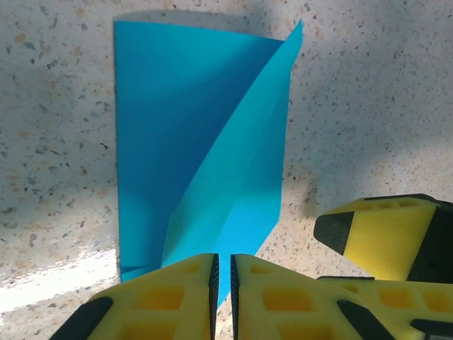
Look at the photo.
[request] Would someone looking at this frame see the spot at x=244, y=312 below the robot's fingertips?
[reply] Yep.
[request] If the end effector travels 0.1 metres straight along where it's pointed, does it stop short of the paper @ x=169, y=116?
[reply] Nope.
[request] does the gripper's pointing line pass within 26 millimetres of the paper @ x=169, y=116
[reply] Nope.
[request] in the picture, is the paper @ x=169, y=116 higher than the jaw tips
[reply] Yep.
